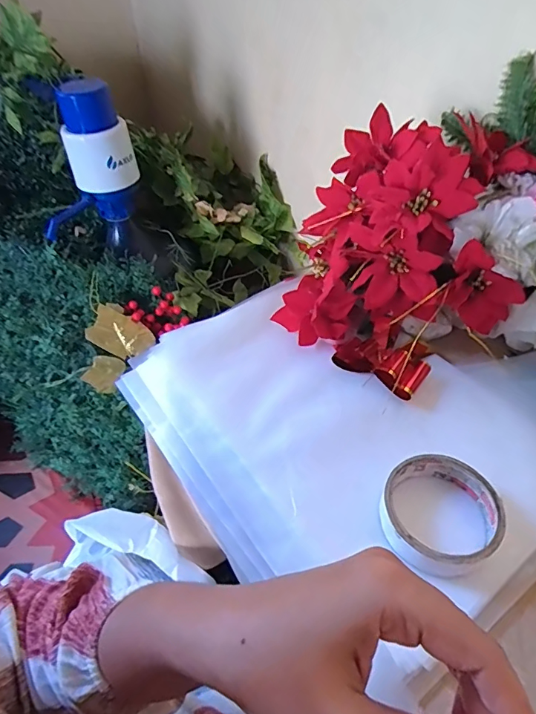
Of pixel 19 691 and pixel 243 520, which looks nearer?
pixel 19 691

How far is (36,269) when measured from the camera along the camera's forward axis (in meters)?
0.854

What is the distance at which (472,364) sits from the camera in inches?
18.54

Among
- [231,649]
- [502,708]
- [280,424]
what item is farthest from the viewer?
[280,424]

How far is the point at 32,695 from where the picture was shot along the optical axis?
10.37 inches

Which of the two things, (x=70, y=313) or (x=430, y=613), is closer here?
(x=430, y=613)

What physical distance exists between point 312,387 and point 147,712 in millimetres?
282

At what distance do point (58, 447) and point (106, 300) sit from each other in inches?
11.91

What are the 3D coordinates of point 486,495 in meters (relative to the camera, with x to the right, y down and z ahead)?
(0.170, 0.108, 0.358)

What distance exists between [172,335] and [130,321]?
39.4 cm

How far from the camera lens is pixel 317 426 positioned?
420 mm

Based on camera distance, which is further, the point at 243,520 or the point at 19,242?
the point at 19,242

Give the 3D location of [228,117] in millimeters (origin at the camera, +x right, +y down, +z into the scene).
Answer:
(-105, -633, 1217)

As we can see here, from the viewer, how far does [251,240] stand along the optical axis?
3.470 feet

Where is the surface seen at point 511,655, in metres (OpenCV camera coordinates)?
(0.160, 0.196, 0.301)

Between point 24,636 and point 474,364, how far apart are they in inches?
17.17

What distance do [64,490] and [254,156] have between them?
91.6cm

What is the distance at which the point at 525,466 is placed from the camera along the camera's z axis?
0.390 m

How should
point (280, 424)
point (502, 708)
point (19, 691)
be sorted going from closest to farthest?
point (502, 708) < point (19, 691) < point (280, 424)

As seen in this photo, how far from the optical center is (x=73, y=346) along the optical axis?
2.781 ft

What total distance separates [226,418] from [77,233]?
0.735 m

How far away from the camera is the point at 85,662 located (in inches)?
9.58

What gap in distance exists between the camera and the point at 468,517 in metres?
0.361
